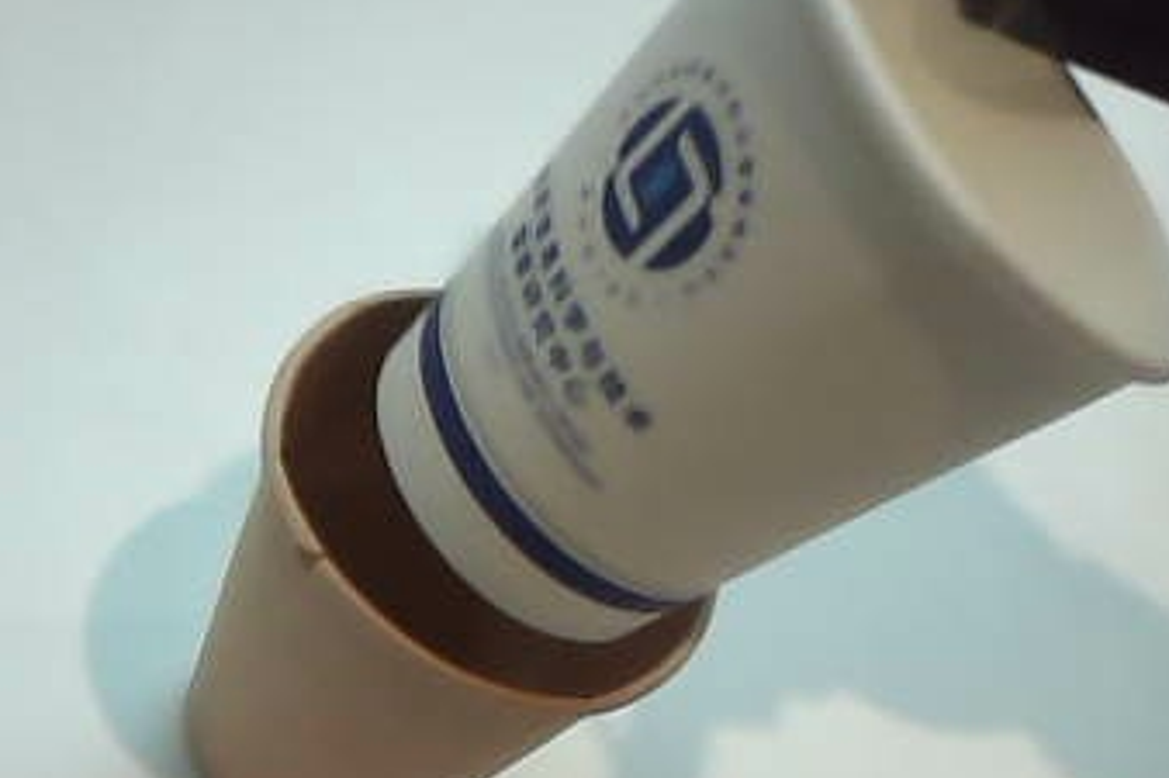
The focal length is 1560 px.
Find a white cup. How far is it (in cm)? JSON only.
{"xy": [845, 240], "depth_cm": 15.8}
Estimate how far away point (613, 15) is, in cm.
47.5
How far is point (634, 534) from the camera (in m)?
0.196
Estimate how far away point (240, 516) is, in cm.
32.7
